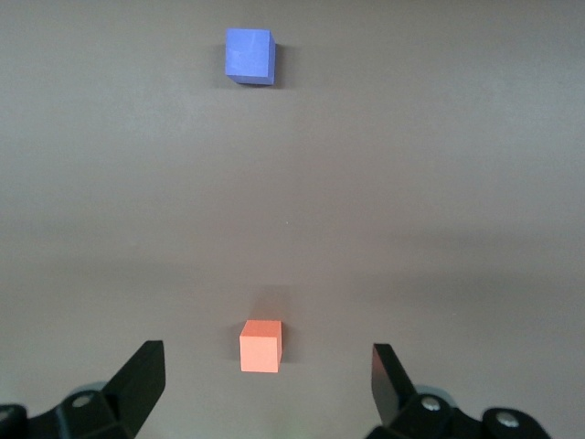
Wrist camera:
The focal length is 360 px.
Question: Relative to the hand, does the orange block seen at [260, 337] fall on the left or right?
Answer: left

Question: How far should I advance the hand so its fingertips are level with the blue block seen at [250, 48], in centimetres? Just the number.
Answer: 34.4

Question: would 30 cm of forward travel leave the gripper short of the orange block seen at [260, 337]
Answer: yes

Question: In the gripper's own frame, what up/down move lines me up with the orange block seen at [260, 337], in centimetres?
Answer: down 17.3

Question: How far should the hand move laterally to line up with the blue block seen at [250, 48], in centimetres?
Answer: left 4.5

